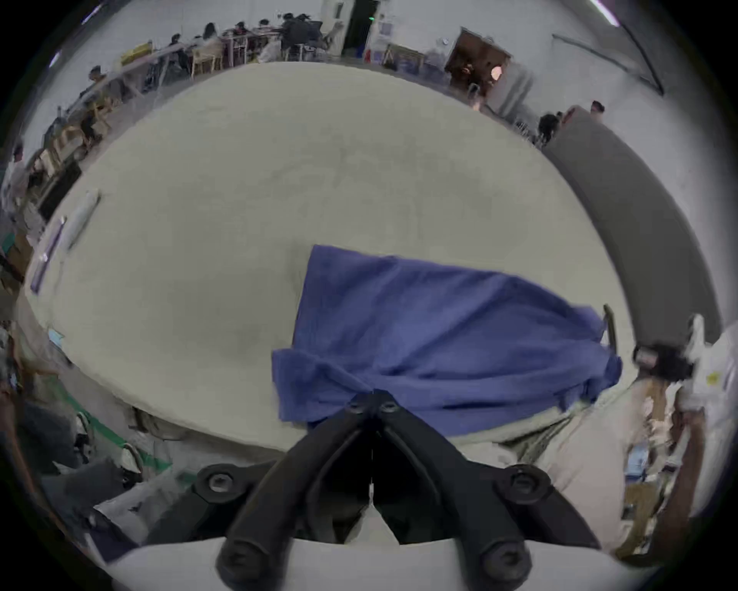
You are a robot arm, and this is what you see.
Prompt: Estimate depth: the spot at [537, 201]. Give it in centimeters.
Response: 67.4cm

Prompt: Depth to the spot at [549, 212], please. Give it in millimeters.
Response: 688mm

